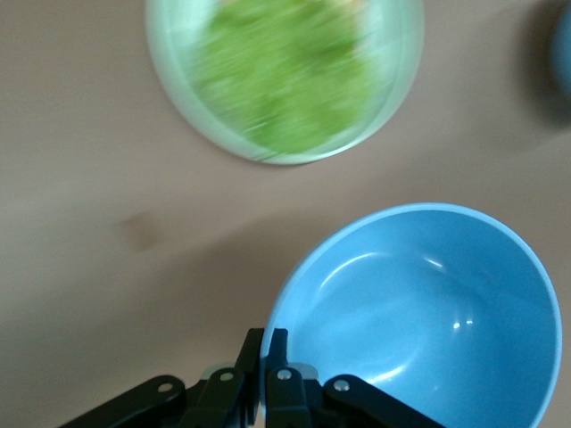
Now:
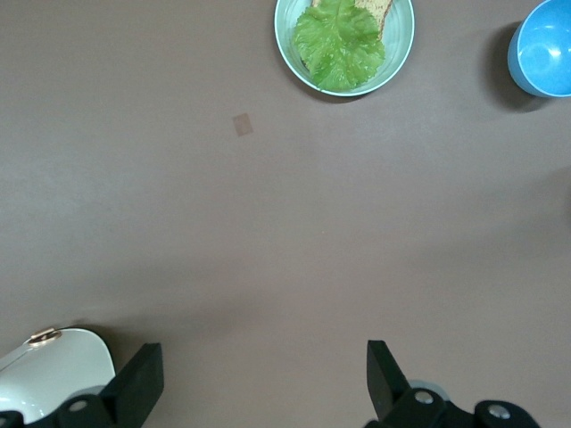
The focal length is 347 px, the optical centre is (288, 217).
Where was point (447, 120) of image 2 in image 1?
[470, 163]
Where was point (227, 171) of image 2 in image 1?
[131, 317]
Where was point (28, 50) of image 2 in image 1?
out of view
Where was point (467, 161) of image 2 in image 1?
[502, 218]
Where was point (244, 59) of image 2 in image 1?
[118, 118]
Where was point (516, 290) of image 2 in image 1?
out of view
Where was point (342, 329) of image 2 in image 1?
out of view
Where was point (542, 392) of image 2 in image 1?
out of view
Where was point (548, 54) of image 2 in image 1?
out of view
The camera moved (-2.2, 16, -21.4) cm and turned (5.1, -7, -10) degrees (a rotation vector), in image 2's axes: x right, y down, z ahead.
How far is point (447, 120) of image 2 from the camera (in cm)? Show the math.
Same point in image 1: (470, 163)
Lens distortion: small
With the camera's turn undone = (470, 163) rotated by (-5.1, 7, 10) degrees = (531, 230)
Shift in y = 230 − 120 = 110 px
Pixels from centre = 230 − 217 = 13 px
Depth = (focal length × move down − pixels from centre × move ahead) / shift = (347 × 16 − 13 × (-21.4)) / 110 = (5552 − (-278.2)) / 110 = 5830.2 / 110 = 53.0 cm
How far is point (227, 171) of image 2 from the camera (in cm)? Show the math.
Same point in image 1: (131, 317)
Lens distortion: small
With the camera's turn undone = (131, 317) rotated by (-5.1, 7, 10) degrees = (159, 321)
Shift in y = 321 − 171 = 150 px
Pixels from centre = 321 − 217 = 104 px
Depth = (focal length × move down − pixels from centre × move ahead) / shift = (347 × 16 − 104 × (-21.4)) / 150 = (5552 − (-2225.6)) / 150 = 7777.6 / 150 = 51.9 cm
